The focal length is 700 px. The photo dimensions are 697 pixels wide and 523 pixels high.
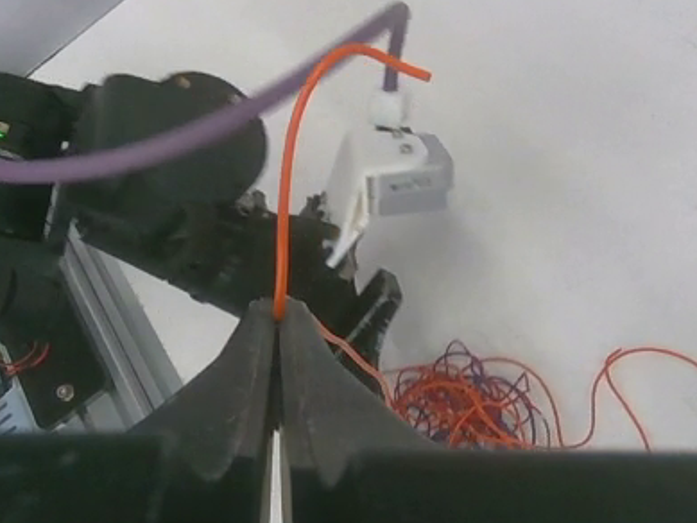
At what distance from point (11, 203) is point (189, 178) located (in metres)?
0.083

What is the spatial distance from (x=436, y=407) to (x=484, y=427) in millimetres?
34

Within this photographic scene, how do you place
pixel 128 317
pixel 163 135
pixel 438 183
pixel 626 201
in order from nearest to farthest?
pixel 163 135, pixel 438 183, pixel 626 201, pixel 128 317

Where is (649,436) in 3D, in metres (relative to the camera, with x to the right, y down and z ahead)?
(0.184, 0.106, 0.451)

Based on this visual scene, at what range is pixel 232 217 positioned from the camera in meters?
0.317

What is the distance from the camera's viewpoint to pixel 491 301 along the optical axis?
1.641 feet

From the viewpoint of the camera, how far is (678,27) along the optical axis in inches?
21.03

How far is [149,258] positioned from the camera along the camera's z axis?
12.84 inches

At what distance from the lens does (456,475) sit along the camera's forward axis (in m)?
0.033

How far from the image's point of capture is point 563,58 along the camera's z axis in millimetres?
547

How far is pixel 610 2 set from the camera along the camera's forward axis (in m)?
0.554

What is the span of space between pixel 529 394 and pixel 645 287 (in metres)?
0.104

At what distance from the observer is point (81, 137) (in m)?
0.272

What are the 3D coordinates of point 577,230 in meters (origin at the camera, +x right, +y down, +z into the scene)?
(0.159, -0.024, 0.502)

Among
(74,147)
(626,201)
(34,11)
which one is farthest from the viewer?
(34,11)

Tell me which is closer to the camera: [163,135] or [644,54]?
[163,135]

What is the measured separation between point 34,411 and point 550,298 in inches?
15.94

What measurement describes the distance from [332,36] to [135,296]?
11.11 inches

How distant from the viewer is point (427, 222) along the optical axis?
530mm

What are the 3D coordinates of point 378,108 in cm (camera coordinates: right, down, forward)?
(1.6, -8.1, 36.2)

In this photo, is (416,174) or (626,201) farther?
(626,201)

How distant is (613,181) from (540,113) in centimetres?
7.5

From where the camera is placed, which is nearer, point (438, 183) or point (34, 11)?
point (438, 183)
